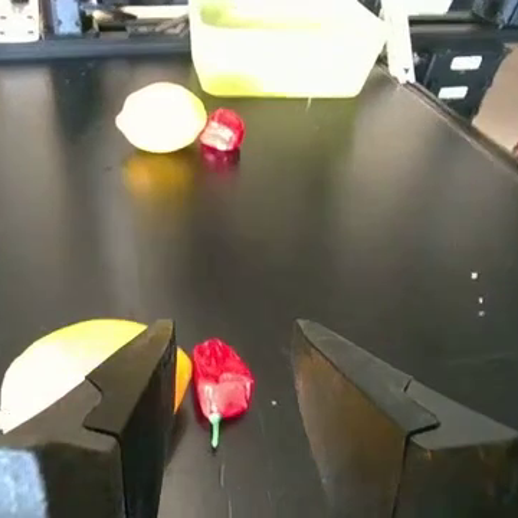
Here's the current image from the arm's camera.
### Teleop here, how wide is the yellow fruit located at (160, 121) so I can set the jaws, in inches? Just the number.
2.5

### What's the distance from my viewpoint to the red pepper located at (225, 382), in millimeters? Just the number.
211

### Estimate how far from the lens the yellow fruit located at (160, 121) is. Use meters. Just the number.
0.364

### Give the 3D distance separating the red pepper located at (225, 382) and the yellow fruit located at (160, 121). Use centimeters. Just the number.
22.8

